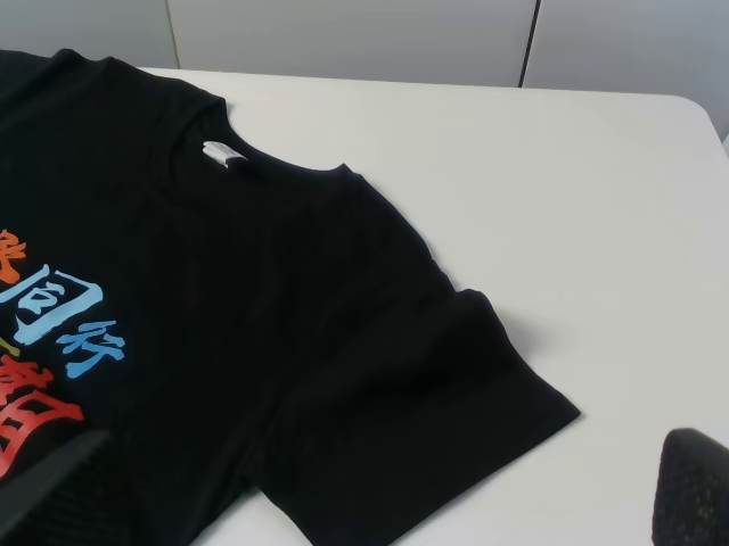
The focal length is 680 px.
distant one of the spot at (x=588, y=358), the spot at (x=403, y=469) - The spot at (x=588, y=358).
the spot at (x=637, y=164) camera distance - 58.5 centimetres.
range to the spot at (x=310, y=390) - 41.5 centimetres.
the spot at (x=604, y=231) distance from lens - 52.6 centimetres.
